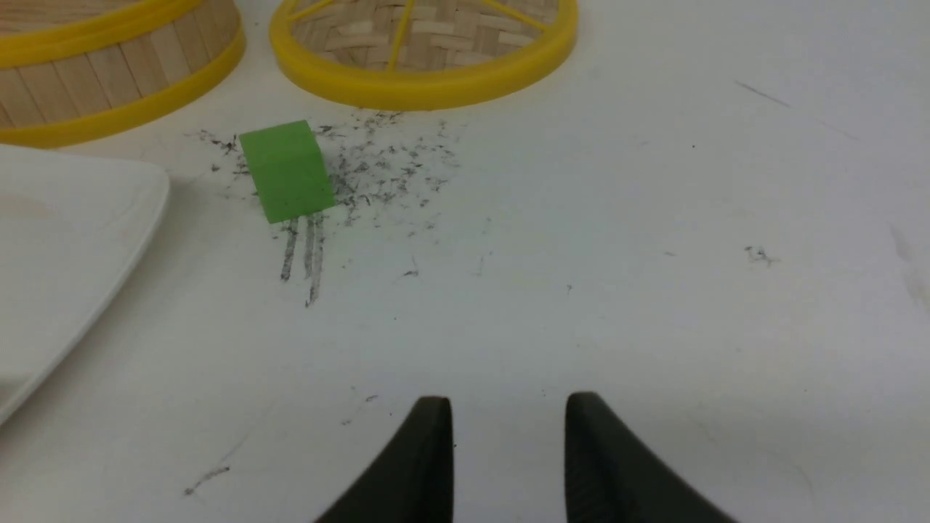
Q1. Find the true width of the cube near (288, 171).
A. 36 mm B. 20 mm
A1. A.

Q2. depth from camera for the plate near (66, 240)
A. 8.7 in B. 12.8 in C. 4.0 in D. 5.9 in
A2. B.

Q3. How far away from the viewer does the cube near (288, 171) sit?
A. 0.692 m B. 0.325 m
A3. B.

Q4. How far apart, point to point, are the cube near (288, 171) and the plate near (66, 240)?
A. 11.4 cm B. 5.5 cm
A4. A.

